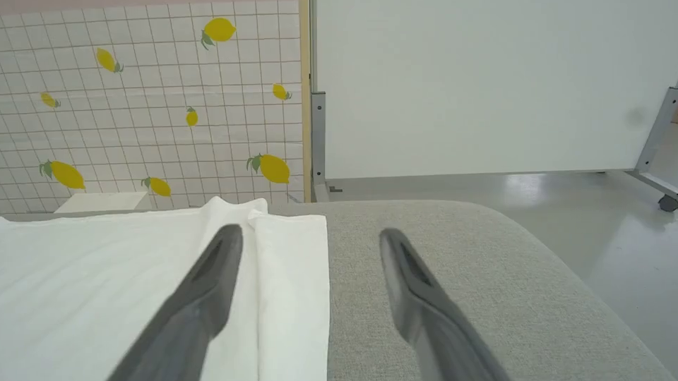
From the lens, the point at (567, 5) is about 102.3cm away.
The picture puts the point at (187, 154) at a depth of 91.4cm.
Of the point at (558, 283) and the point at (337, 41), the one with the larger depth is the point at (337, 41).
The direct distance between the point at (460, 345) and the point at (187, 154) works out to 96.0cm.
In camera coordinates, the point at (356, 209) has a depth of 47.8cm.
